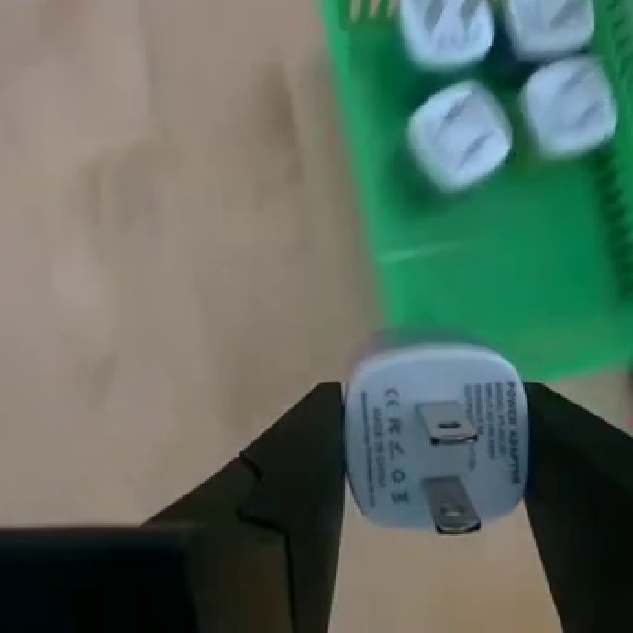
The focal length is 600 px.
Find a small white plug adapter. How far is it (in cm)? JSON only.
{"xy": [566, 98], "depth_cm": 19.9}
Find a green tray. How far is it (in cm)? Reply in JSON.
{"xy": [571, 265], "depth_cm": 23.2}
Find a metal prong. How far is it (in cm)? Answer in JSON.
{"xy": [448, 501], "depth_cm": 9.2}
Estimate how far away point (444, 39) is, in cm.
19.3
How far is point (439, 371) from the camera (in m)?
0.092
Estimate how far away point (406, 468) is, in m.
0.092
